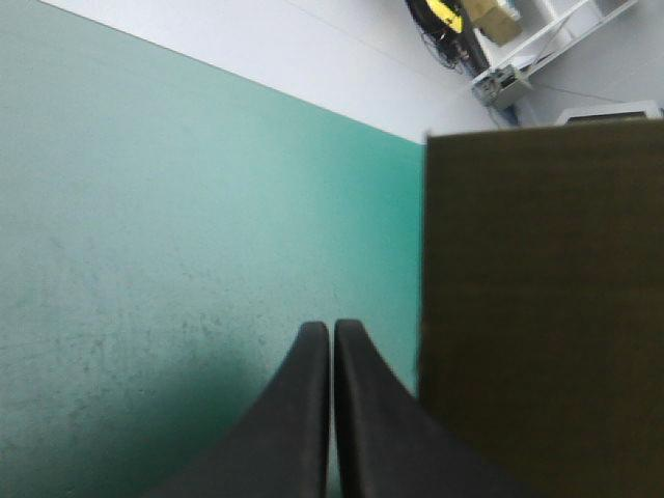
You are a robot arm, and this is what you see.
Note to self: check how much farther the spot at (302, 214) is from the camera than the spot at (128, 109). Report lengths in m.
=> about 0.113 meters
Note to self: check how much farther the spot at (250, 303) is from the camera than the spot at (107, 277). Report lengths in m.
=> about 0.086 meters
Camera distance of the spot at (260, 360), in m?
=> about 0.455 meters
